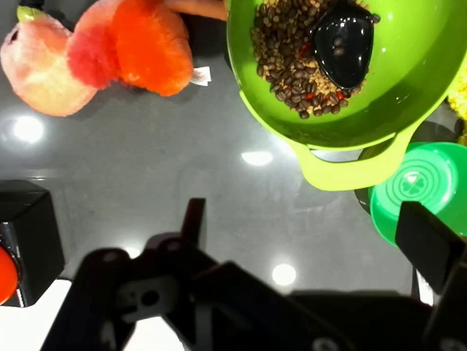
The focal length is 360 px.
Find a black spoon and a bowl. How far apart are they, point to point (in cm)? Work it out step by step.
Black spoon: at (342, 33), depth ≈ 31.6 cm
Bowl: at (444, 178), depth ≈ 39.1 cm
Difference in the image plane ≈ 18.5 cm
Depth difference = 39.1 - 31.6 = 7.5 cm
Straight-line distance = √(difference in the image plane² + depth difference²) = √(18.5² + 7.5²) = 20.0 cm
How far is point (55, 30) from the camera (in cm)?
31.5
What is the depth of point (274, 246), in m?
0.438
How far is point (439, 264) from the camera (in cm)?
13.0
